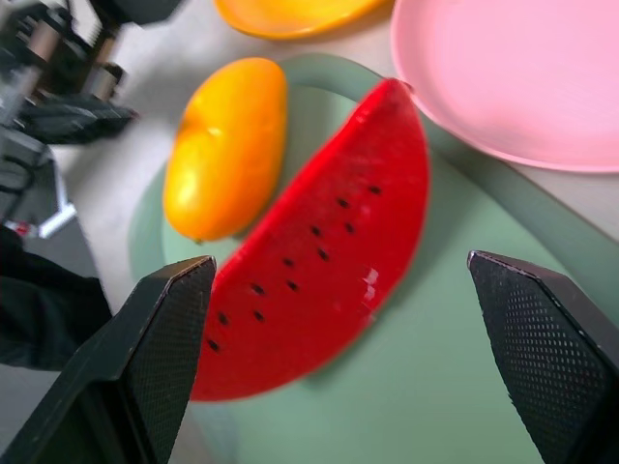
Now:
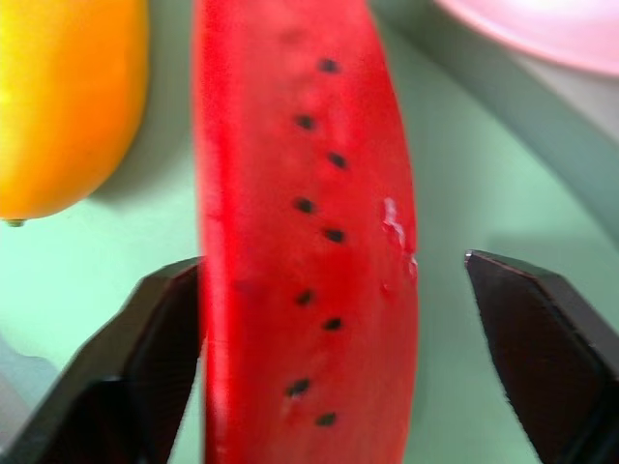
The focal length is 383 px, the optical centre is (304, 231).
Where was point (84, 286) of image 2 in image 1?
hidden
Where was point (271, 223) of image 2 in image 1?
[294, 218]
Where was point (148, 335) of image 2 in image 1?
on the gripper
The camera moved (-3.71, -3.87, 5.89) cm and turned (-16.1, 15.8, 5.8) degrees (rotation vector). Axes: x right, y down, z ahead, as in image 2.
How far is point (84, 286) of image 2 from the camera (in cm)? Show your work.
Match in image 1: hidden, so can't triangulate
Depth ≈ 14.9 cm
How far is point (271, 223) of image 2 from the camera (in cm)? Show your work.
Match in image 1: (294, 218)
Lens distortion: small
With the camera's turn undone = (294, 218) rotated by (16.1, -15.8, -5.8) degrees = (173, 109)
Parallax in y = 109 − 223 = -114 px
Pixels from centre = 109 − 231 = -122 px
Depth = (focal length × move down − pixels from centre × move ahead) ÷ parallax = (383 × (-3.87) − (-122) × 5.89) ÷ (-114) = (-1482.21 − (-718.58)) ÷ (-114) = -763.63 ÷ (-114) = 6.7 cm
